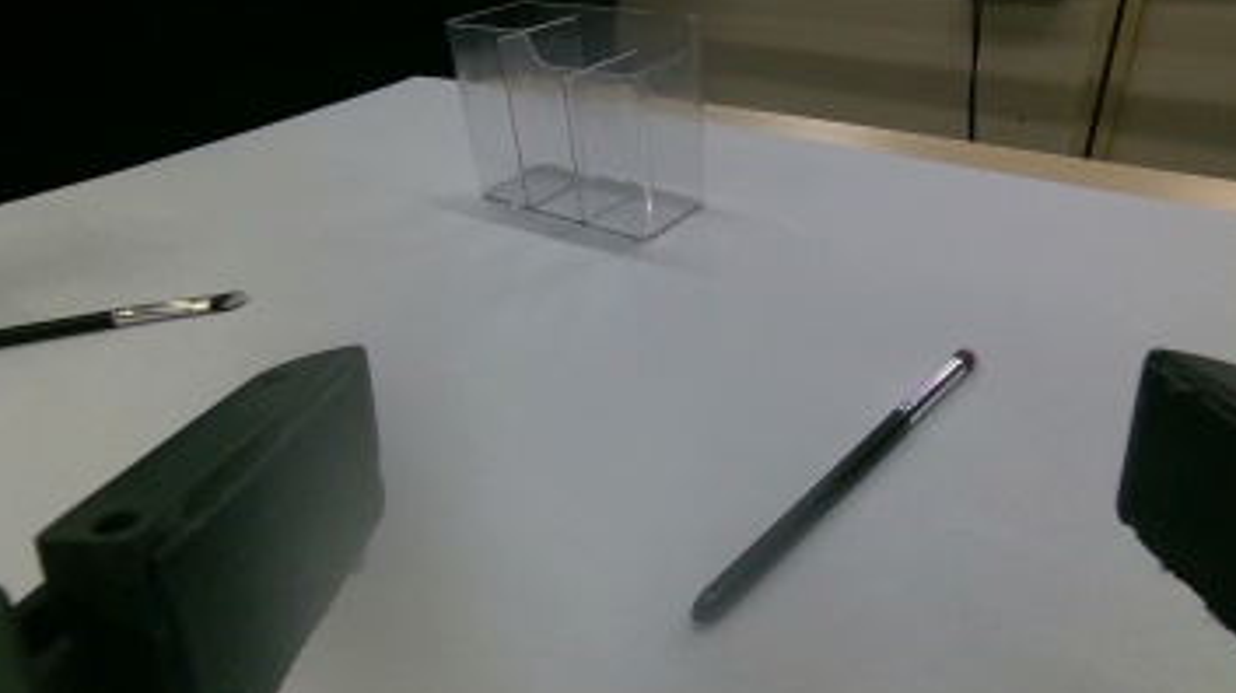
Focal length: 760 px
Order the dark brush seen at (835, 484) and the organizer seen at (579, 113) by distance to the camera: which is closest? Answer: dark brush
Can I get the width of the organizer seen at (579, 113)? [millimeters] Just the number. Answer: 131
